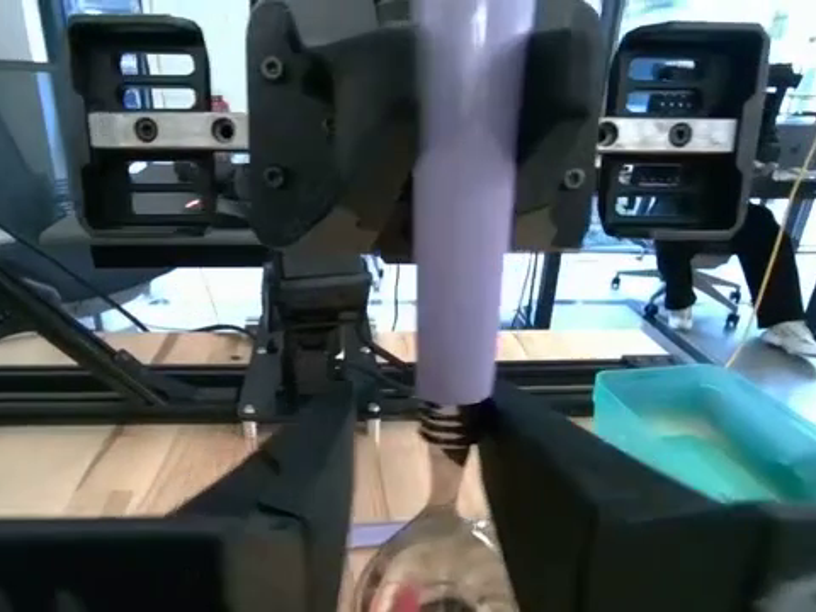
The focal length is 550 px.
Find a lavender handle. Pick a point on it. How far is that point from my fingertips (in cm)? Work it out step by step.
Where the fingertips would meet: at (418, 401), depth ≈ 10.9 cm
Lavender handle: at (473, 28), depth ≈ 7.3 cm
Forward = object depth - fingertip depth = 7.3 - 10.9 = -3.6 cm
Right of the fingertips ≈ 0.4 cm
Down from the fingertips ≈ -5.6 cm
Total distance = √(forward² + right² + down²) = √((-3.6)² + 0.4² + (-5.6)²) = 6.7 cm
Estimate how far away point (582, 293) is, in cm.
317.3
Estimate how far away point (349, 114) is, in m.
0.088
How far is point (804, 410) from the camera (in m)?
2.126
